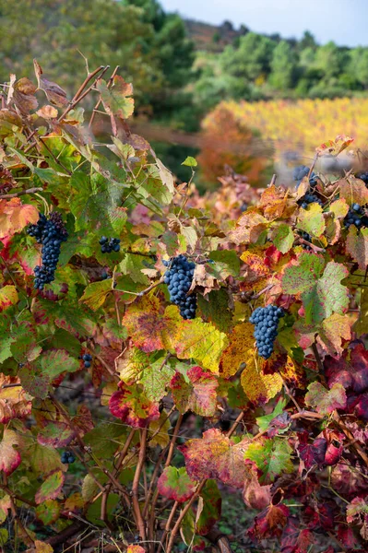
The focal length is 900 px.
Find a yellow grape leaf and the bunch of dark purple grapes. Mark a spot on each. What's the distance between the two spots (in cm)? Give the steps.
Yellow grape leaf: at (200, 344), depth ≈ 187.8 cm
Bunch of dark purple grapes: at (50, 246), depth ≈ 189.3 cm
Difference across the image ≈ 37.7 cm
Depth difference = 189.3 − 187.8 = 1.5 cm
Distance = √(difference across the image² + depth difference²) = √(37.7² + 1.5²) = 37.7 cm
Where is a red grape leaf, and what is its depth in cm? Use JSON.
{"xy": [216, 458], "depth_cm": 191.4}
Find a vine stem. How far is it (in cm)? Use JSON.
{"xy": [194, 496], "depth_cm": 204.3}
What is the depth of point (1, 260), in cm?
207.3
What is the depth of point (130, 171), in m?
1.952
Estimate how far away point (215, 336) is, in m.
1.875
